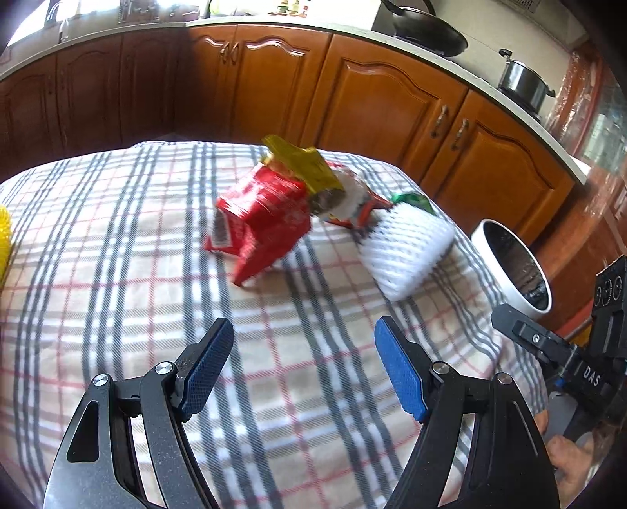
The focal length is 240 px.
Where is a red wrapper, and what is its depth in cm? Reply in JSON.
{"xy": [262, 216], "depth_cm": 14.6}
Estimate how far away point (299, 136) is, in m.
0.84
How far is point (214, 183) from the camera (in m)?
0.24
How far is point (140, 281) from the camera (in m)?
0.15
